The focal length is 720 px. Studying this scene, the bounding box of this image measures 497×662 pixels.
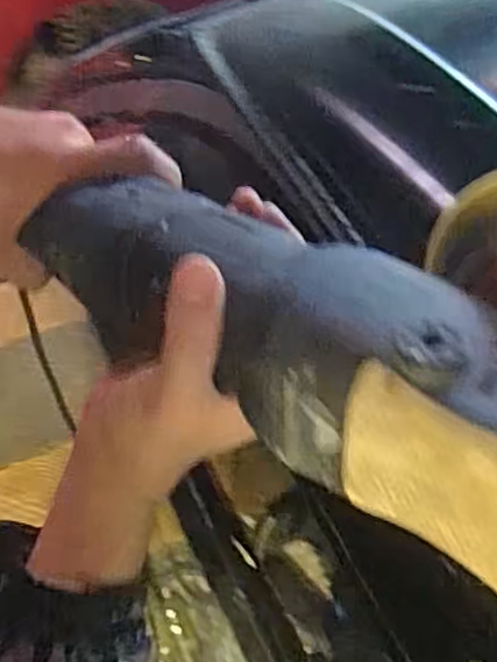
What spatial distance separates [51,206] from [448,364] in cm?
21.5

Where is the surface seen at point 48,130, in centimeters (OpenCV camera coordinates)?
(-10.4, -10.5, 37.3)

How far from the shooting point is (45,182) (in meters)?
0.367

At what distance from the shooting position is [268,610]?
78.2 centimetres

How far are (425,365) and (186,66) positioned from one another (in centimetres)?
51.0

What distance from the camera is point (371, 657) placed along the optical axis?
0.724m

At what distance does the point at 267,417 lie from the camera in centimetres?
28.6

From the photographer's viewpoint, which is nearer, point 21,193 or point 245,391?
point 245,391

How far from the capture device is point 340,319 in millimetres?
260

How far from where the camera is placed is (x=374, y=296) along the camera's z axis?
0.878 feet

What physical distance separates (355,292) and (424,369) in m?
0.048

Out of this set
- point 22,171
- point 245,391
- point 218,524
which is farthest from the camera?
point 218,524

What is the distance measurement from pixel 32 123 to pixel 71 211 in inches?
2.40

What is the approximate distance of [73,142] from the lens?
1.215ft

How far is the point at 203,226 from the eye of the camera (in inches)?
12.92

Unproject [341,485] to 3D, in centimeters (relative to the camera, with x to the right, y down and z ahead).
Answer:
(3.5, 5.6, 27.4)

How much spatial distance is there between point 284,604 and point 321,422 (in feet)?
1.829

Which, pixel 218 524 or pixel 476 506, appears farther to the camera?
pixel 218 524

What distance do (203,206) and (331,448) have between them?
0.137 metres

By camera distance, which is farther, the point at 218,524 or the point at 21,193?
the point at 218,524

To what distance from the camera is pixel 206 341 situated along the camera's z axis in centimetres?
29.2

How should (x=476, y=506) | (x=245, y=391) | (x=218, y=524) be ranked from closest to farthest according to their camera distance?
(x=476, y=506) < (x=245, y=391) < (x=218, y=524)

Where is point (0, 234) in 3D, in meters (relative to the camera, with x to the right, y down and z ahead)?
(-0.126, -0.051, 0.375)
